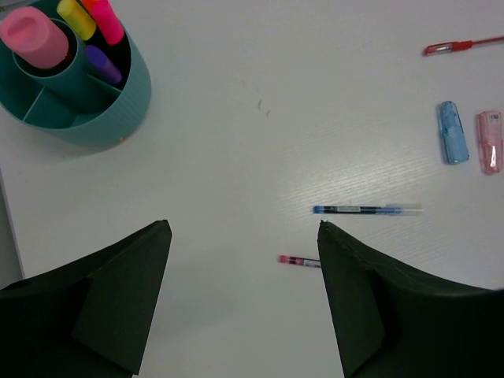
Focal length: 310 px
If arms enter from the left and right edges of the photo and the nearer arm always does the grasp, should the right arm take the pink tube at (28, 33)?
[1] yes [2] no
[2]
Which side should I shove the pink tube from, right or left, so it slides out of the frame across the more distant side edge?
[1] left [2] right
[1]
